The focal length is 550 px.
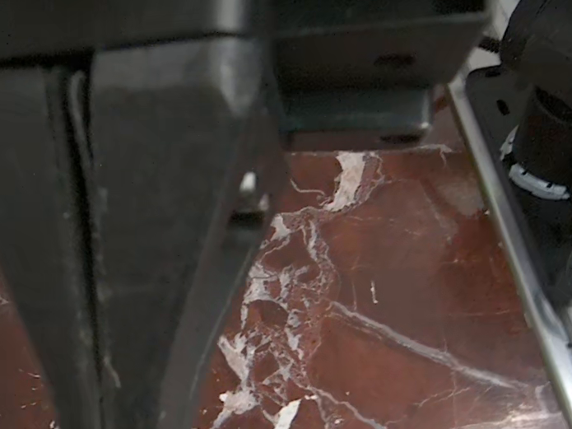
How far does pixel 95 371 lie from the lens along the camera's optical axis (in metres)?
0.081

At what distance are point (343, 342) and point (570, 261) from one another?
141mm

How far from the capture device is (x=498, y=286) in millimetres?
417

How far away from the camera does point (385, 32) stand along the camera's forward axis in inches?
3.50

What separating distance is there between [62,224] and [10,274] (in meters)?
0.012

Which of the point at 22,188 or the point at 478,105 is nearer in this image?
the point at 22,188

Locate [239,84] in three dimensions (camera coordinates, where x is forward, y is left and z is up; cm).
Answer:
(7.0, 0.6, 1.5)

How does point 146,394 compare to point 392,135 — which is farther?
point 392,135

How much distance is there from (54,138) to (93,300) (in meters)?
0.024

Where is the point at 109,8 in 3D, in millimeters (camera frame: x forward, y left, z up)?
(70, 23, 25)

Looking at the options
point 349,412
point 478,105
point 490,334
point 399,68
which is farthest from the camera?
point 478,105

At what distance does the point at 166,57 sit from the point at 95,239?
0.081 ft

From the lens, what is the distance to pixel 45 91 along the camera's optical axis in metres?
0.070

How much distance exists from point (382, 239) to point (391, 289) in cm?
4.0

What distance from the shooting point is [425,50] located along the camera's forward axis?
0.315 ft

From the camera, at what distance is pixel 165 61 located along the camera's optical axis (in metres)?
0.069

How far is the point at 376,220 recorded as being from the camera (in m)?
0.452

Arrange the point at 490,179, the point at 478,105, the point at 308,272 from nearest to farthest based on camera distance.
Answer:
the point at 308,272
the point at 490,179
the point at 478,105

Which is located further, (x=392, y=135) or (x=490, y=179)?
(x=490, y=179)

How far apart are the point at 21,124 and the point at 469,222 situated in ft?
1.337

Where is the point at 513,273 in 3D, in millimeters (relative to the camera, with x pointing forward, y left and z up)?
(423, -139, -39)

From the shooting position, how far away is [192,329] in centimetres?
8.5

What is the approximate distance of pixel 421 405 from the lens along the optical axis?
0.370 metres
